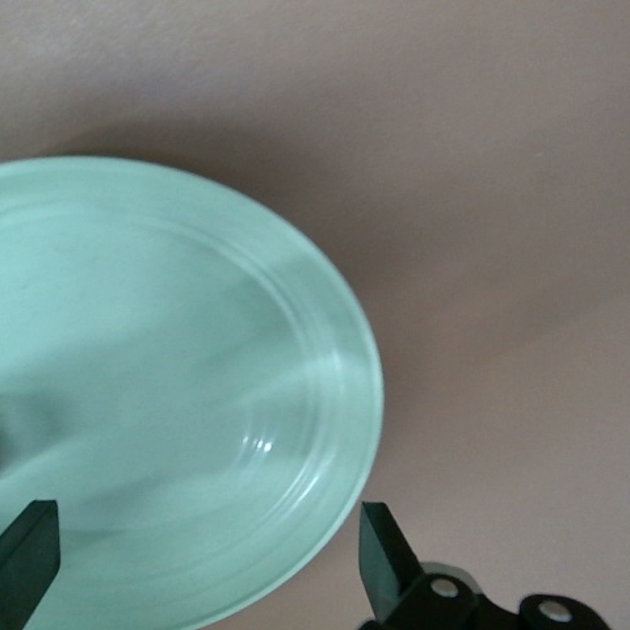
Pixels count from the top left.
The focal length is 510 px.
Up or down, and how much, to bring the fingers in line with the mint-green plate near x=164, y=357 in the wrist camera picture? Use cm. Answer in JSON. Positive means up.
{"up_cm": 4.7}
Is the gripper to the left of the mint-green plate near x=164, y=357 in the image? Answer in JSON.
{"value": false}
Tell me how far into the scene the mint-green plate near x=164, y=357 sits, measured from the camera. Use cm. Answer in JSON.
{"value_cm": 18.4}
